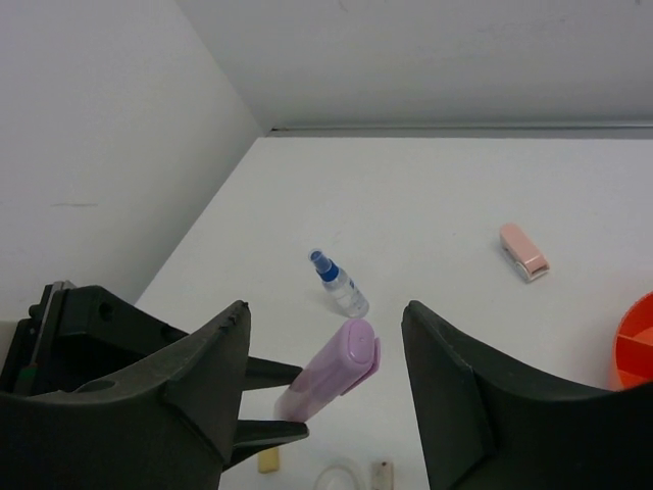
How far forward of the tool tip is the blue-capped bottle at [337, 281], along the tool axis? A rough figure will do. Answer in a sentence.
The axial distance from the jaws to the blue-capped bottle at [337, 281] is 8 in.
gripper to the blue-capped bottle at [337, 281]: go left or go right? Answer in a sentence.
In the photo, the blue-capped bottle at [337, 281] is found to the right of the gripper.
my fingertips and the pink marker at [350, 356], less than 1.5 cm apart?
No.
